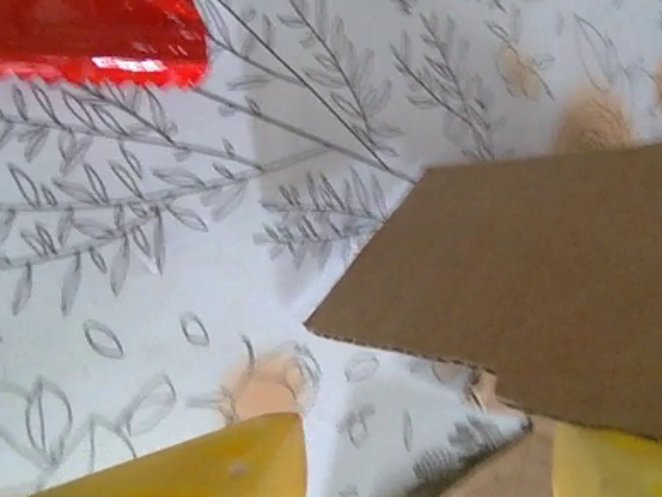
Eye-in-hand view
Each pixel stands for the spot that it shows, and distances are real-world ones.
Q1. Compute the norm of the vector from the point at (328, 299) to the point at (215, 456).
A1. around 5.7 centimetres

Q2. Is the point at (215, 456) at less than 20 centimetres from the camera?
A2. yes

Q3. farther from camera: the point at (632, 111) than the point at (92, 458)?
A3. yes

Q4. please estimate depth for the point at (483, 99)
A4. around 16.2 centimetres

